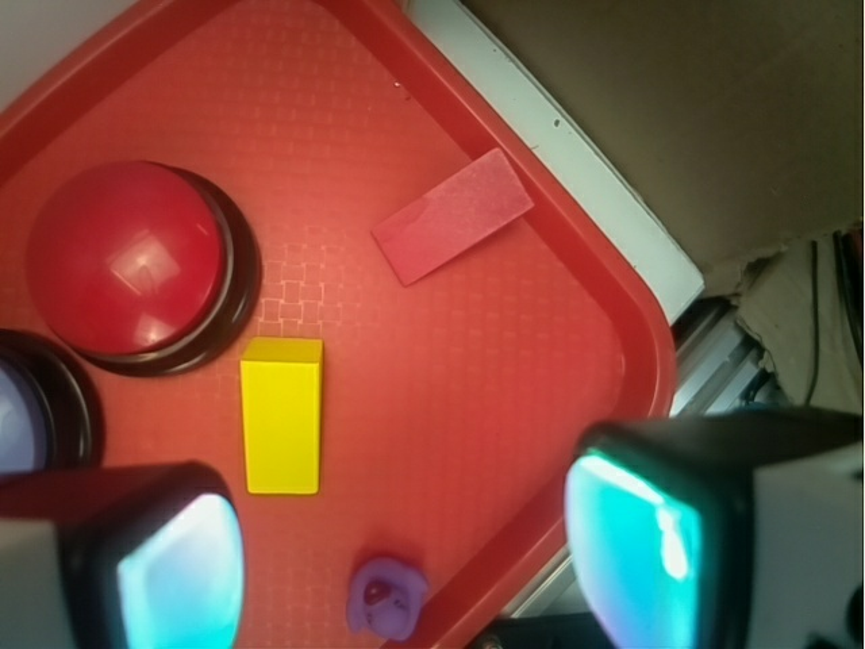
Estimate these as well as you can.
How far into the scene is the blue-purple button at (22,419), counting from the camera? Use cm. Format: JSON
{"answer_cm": 14.8}
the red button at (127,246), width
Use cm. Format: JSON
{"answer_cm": 7.1}
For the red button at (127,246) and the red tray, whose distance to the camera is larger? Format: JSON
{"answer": "red tray"}
